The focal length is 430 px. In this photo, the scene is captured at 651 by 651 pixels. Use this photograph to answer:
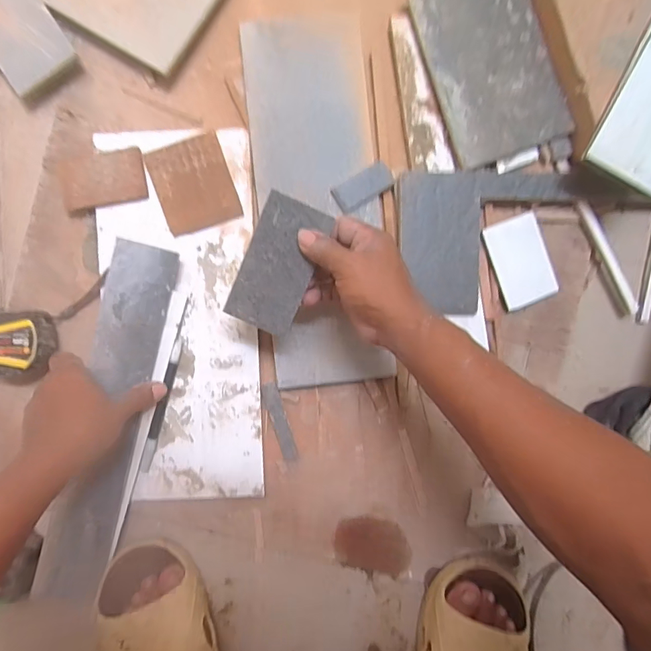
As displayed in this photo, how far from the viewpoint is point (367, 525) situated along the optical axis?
482mm

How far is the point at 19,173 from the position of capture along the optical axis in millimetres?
484

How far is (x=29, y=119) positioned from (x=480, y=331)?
1.825ft

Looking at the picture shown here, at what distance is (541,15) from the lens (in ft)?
1.47

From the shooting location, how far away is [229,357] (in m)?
0.47

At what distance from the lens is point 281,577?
0.48 m

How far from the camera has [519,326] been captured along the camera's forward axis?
482 mm

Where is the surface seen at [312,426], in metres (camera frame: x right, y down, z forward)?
(-0.014, 0.113, 0.483)

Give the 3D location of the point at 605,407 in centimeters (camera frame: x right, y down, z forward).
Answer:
(30.7, 9.0, 47.5)

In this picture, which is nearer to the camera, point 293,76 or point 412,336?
point 412,336

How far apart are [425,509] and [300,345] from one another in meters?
0.23

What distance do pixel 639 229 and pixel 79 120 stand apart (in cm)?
65.0

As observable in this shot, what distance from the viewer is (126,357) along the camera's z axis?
44.2 cm

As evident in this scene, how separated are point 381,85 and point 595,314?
352mm

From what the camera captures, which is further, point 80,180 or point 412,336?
point 80,180

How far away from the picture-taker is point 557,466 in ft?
0.87

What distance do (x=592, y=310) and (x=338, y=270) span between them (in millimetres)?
327

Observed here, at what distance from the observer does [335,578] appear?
48.9 cm

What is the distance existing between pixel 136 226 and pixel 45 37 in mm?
215

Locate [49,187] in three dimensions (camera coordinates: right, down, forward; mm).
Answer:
(-306, -153, 481)
